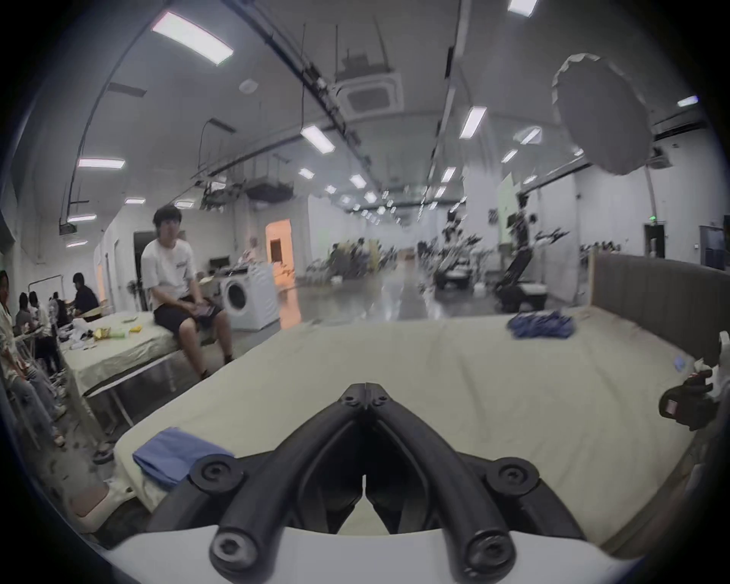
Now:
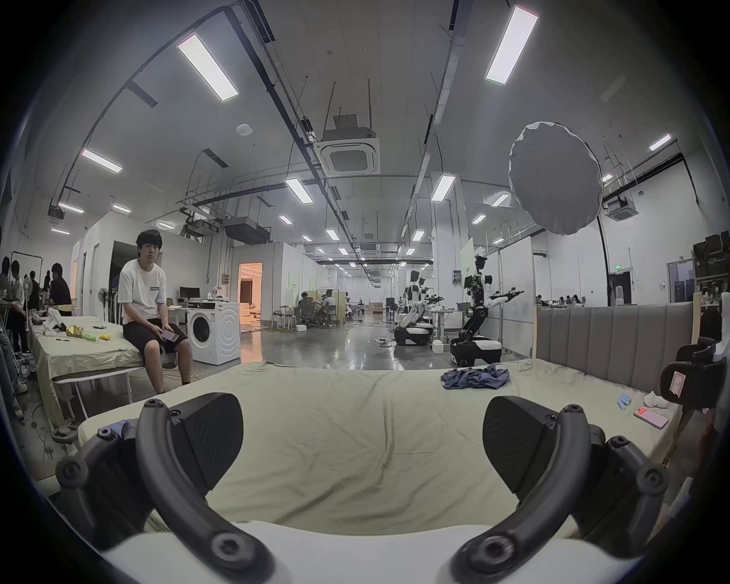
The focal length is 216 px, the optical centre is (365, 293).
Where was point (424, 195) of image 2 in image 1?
[451, 132]
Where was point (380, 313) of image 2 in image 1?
[412, 258]
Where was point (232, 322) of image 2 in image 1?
[267, 284]
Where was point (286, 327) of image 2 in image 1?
[321, 281]
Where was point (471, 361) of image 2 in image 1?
[517, 306]
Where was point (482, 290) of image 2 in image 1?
[526, 229]
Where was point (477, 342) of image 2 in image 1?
[522, 286]
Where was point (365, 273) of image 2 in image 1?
[395, 218]
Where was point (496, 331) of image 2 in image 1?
[538, 274]
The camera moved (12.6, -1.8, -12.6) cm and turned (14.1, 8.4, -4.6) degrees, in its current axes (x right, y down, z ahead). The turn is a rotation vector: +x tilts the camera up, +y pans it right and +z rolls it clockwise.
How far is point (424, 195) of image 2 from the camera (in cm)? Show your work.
In image 1: (451, 132)
Lens distortion: too large to triangulate
Estimated depth ≈ 708.9 cm
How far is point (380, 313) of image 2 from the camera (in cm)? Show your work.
In image 1: (412, 258)
Lens distortion: small
Without the rotation = (412, 258) rotated by (-14.1, -8.4, 4.6) degrees = (380, 314)
Shift in y = 314 − 313 = 1 px, too small to triangulate
Estimated depth ≈ 817.7 cm
